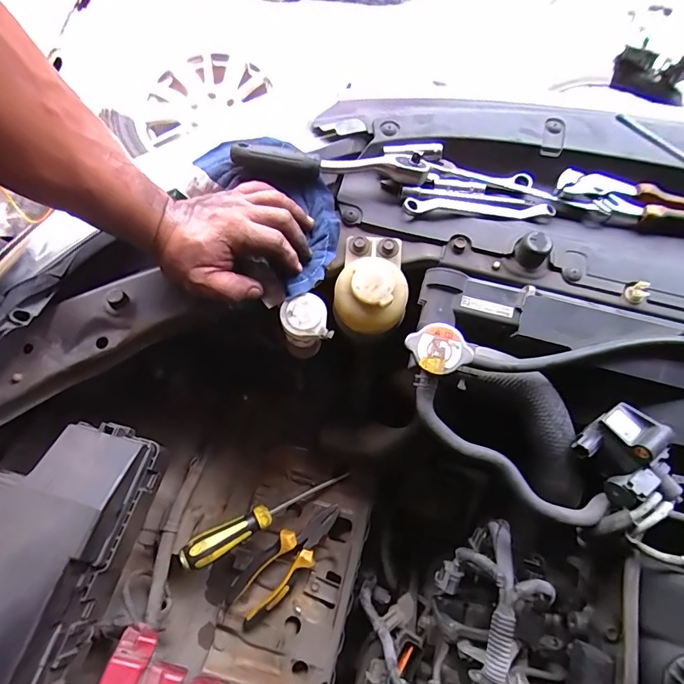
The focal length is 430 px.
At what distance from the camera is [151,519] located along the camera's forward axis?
49.8 centimetres

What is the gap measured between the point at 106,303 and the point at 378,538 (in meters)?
0.454

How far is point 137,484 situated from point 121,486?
0.021 metres

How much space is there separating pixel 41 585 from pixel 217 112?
4.989 feet

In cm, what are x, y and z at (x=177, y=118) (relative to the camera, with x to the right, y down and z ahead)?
(-57.4, -78.1, 149.9)

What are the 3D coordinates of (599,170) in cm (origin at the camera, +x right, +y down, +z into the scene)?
(27.8, -18.5, 46.4)

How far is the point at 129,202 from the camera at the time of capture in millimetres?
342

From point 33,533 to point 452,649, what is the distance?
411 millimetres

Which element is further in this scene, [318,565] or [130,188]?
[318,565]

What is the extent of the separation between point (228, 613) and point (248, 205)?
0.488m

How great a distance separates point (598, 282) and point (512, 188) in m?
0.136

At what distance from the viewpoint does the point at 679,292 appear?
0.424m

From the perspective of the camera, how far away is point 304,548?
21.14 inches

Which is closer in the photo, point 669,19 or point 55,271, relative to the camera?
point 55,271

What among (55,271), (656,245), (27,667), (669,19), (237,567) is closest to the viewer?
(27,667)

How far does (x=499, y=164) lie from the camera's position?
0.495 m

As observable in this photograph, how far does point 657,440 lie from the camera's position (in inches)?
14.11

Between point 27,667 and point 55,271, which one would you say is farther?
point 55,271

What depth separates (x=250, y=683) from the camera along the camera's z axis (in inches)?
20.25

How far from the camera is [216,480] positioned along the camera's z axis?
0.566m

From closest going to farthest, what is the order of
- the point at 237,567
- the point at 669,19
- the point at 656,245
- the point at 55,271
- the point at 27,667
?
the point at 27,667 < the point at 55,271 < the point at 656,245 < the point at 237,567 < the point at 669,19

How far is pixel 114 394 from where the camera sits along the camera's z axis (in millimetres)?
506

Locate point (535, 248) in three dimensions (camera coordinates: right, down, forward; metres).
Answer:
(0.188, -0.091, 0.418)
